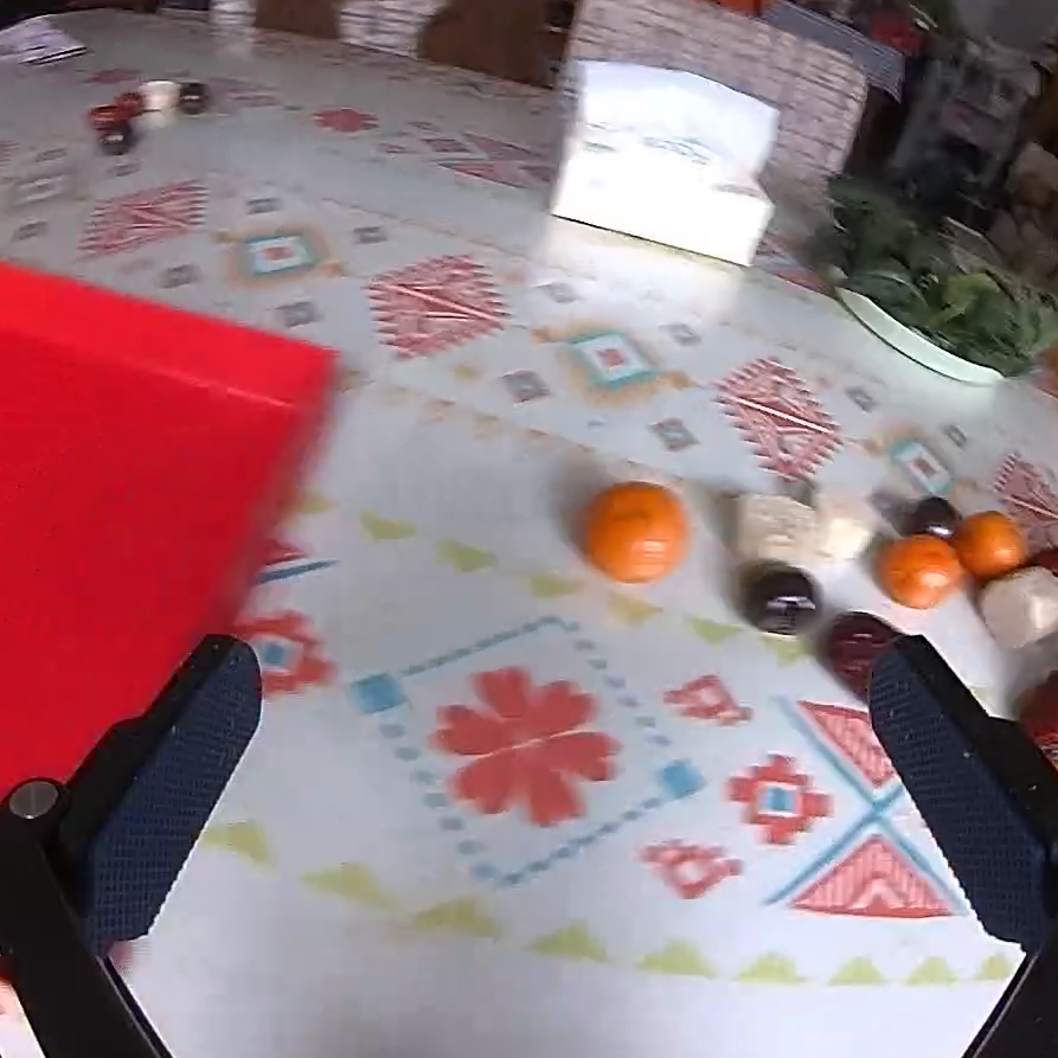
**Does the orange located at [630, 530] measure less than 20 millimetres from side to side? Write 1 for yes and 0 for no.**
0

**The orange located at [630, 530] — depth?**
~245 millimetres.

